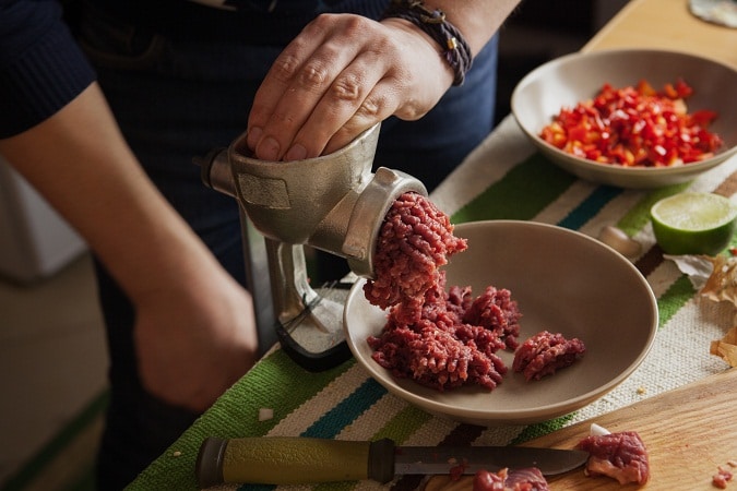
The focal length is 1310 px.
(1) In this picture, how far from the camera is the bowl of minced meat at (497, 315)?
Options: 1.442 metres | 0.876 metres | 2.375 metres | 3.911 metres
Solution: 0.876 metres
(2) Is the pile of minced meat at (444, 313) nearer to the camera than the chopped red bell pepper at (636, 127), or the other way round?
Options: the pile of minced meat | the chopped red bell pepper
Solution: the pile of minced meat
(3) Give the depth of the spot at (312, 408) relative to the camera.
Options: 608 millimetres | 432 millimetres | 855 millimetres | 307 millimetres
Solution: 855 millimetres
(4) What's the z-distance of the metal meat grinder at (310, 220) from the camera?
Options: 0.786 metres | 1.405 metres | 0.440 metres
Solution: 0.786 metres
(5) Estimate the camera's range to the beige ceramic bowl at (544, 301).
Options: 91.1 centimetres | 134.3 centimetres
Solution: 91.1 centimetres
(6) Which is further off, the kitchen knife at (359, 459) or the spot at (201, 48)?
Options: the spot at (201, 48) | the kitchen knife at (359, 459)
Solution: the spot at (201, 48)
